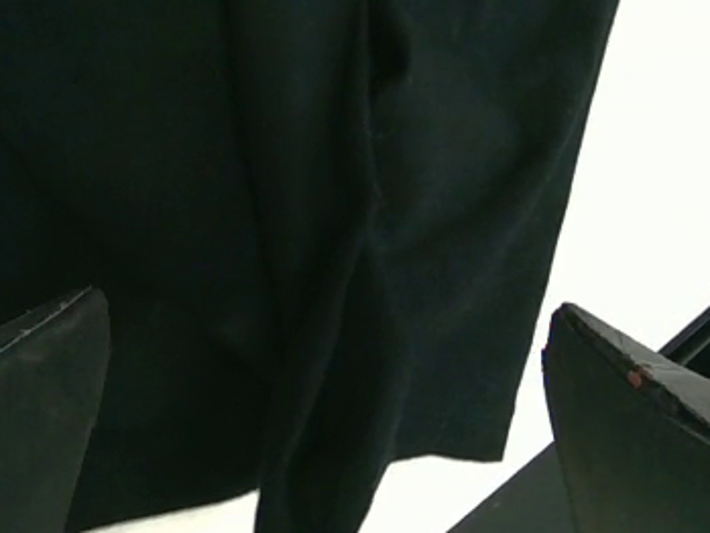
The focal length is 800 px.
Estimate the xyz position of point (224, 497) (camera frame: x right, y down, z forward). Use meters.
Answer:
(-0.036, 0.063, 0.221)

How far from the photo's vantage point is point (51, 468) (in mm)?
125

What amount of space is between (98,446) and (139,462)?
1.4cm

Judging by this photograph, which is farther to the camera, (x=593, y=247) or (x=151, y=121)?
(x=593, y=247)

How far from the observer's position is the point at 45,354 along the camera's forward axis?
12.1cm

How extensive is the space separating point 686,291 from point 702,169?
6.2cm

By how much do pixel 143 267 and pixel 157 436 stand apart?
0.05 m

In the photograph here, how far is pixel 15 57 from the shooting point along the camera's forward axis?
14.6 centimetres

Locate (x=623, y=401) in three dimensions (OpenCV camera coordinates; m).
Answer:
(0.035, 0.018, 0.106)

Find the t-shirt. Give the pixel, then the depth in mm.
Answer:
(273, 29), 172 mm

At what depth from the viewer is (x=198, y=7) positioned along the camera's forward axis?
165 millimetres

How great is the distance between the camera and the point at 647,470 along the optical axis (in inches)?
3.86

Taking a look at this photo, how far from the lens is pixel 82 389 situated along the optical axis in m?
0.14

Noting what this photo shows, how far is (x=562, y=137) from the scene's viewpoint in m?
0.26

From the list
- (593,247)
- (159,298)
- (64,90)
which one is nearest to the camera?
(64,90)

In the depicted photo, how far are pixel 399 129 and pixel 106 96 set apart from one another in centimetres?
8.5

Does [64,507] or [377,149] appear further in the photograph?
[377,149]

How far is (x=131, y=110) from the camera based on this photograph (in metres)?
0.16
